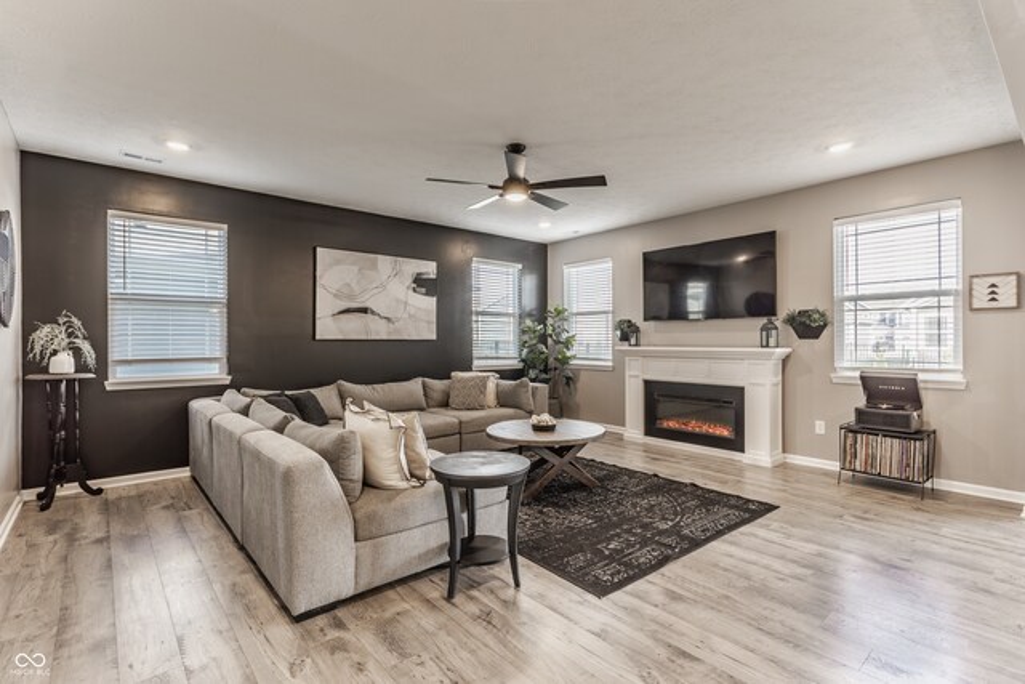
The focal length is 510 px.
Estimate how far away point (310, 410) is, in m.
4.340
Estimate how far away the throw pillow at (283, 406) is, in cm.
410.9
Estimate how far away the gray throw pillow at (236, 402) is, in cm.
393.2
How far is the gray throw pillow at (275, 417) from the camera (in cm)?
321.4
